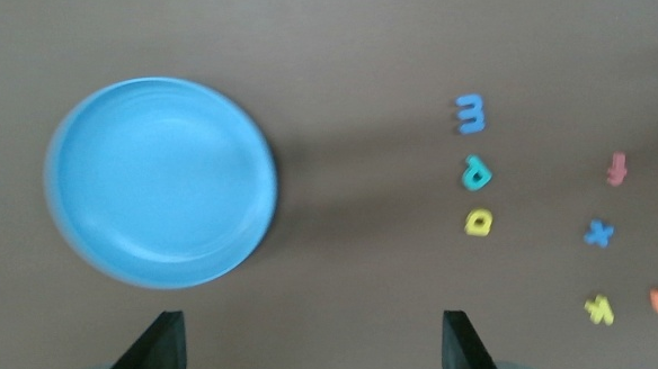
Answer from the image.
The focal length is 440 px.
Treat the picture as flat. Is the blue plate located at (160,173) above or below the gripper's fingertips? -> above
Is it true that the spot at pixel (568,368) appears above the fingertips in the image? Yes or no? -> no
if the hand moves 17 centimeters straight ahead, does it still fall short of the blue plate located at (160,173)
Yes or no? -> yes
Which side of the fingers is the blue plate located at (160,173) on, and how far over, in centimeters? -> 16.1 left
